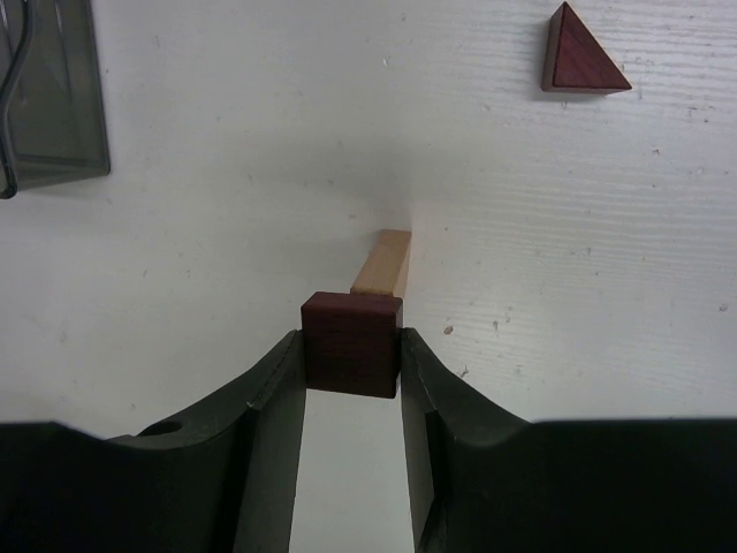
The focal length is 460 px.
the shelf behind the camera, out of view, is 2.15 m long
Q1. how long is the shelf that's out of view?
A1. 2.15 m

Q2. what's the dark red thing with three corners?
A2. it's a triangular block that looks like wood.

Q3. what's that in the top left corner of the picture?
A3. it's part of a grey see-through bin with a dark handle.

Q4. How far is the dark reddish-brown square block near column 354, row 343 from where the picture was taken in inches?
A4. ~5.5 in

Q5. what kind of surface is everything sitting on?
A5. a whitish surface with faint grain and specks

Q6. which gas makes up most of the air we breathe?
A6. nitrogen

